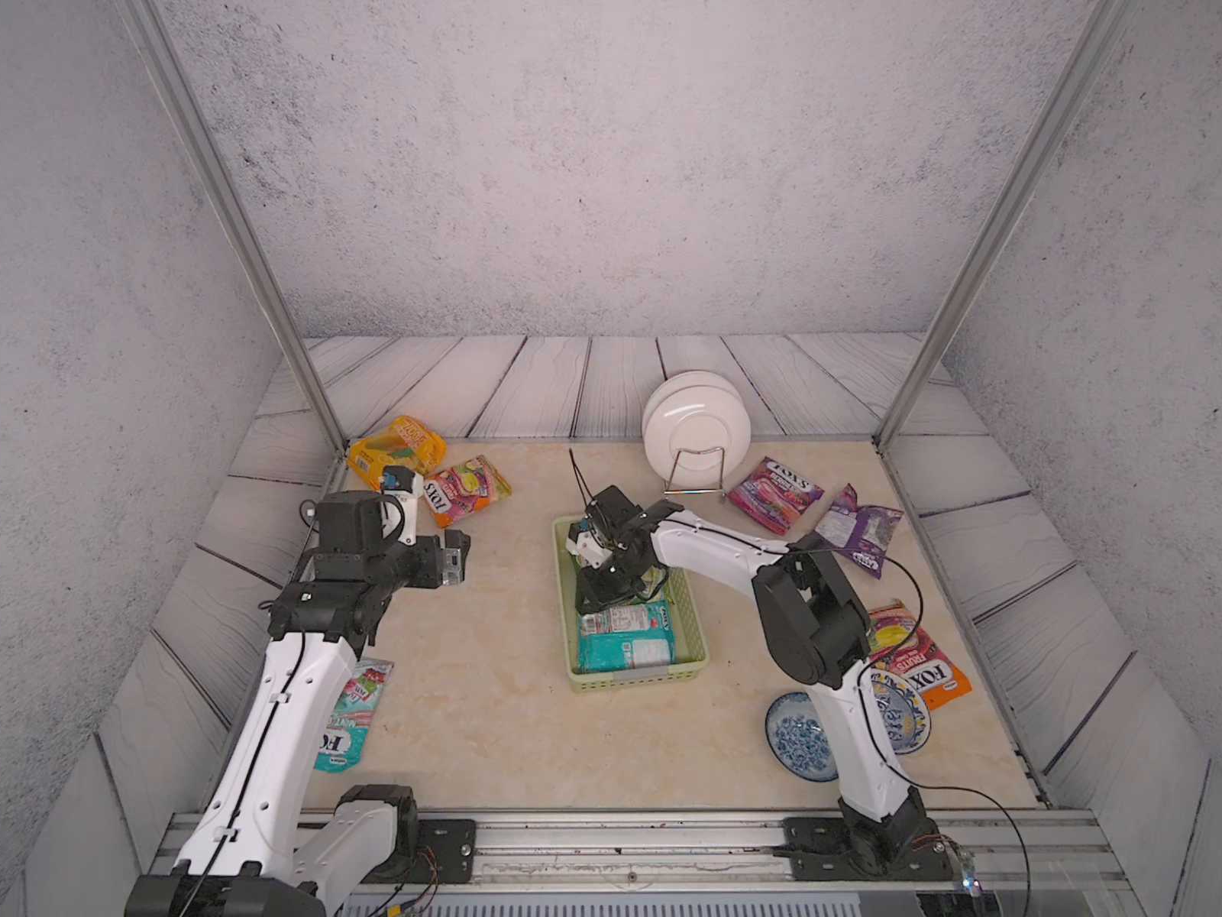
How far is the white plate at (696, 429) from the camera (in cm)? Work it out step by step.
Real span ≈ 19.9 cm
Edge pixels: (642, 429), (751, 429)
Span in the image = 751 − 642 = 109 px
Focal length ≈ 580 px
Depth = focal length × real span ÷ span in the image = 580 × 19.9 ÷ 109 = 105.9 cm
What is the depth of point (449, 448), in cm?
122.0
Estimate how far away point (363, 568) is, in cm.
57.0
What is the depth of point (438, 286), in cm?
100.5
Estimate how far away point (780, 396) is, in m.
1.190
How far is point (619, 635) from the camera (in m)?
0.918
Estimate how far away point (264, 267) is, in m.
0.954
